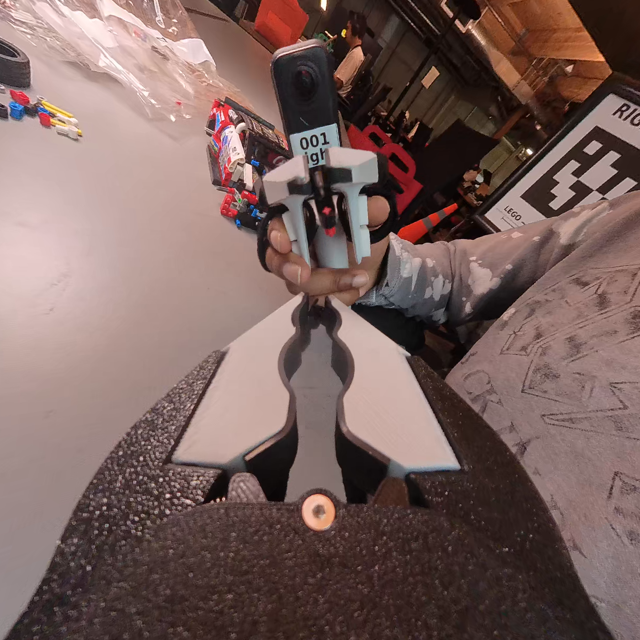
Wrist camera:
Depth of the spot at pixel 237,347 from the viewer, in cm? I'd estimate 9.8 centimetres.
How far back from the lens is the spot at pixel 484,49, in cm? The camera is 482.3 centimetres from the spot at pixel 484,49.
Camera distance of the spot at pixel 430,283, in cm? Roughly 36.2 centimetres from the viewpoint.
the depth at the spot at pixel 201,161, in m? The camera is 0.399 metres from the spot at pixel 201,161.
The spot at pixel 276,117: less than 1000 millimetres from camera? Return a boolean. true
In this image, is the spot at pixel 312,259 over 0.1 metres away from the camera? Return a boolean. true
